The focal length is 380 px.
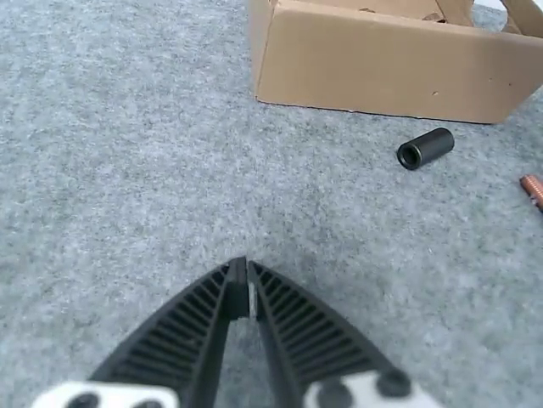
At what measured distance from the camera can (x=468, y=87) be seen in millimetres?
253

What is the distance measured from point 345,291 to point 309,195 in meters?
0.06

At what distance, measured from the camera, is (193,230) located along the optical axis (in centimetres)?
19.6

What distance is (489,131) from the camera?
28.5 cm

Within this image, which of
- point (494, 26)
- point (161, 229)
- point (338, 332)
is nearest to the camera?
point (338, 332)

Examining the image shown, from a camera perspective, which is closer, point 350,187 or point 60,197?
point 60,197

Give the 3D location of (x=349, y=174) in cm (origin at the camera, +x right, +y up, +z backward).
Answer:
(4.9, 1.8, -23.6)

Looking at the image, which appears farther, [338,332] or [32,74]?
[32,74]

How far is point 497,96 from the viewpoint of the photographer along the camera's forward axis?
10.28 inches

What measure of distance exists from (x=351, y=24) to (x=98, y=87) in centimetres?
15.4

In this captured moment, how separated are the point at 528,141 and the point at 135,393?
0.32 m

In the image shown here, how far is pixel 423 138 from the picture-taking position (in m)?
0.24

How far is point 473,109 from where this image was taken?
0.888 ft

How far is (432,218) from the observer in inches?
9.04

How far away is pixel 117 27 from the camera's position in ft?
0.88

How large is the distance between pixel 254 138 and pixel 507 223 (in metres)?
0.17

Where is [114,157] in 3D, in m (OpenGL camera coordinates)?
(-0.085, 0.025, -0.210)

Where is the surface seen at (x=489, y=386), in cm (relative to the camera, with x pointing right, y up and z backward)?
(10.4, -8.6, -18.2)

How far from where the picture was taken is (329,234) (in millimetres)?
210

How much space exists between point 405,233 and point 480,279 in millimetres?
47

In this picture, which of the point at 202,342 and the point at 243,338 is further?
the point at 243,338

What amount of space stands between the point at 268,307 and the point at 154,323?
0.098 feet

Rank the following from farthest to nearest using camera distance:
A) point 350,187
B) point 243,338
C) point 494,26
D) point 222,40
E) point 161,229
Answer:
point 494,26 → point 222,40 → point 350,187 → point 161,229 → point 243,338
